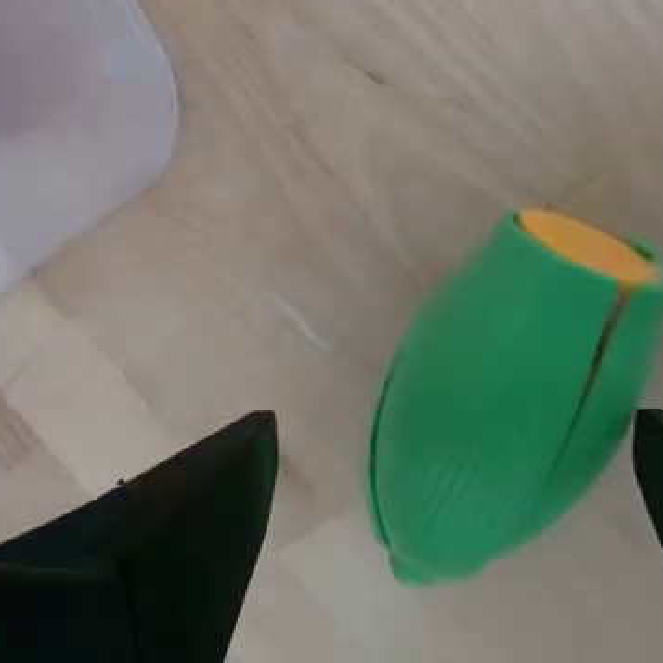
How far should the hand move laterally to line up with the green oval fruit at 515,396?

right 1.0 centimetres

